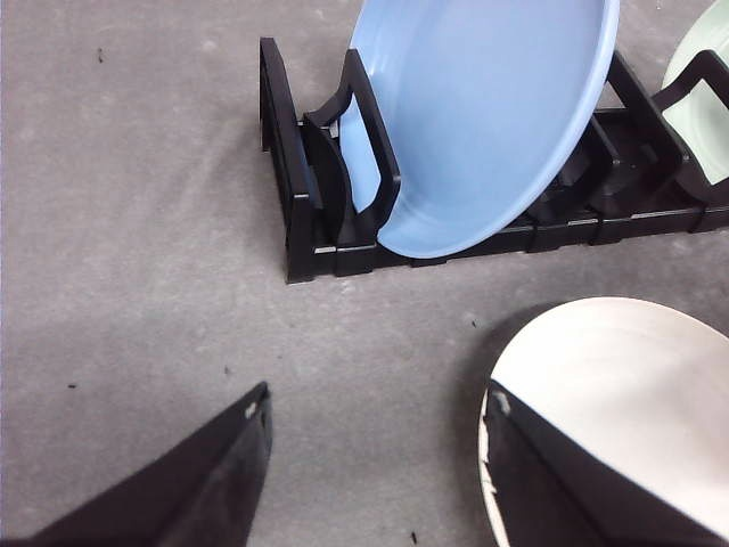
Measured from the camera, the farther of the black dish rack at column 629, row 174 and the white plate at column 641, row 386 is the black dish rack.
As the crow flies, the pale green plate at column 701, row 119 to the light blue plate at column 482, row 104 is 0.253 meters.
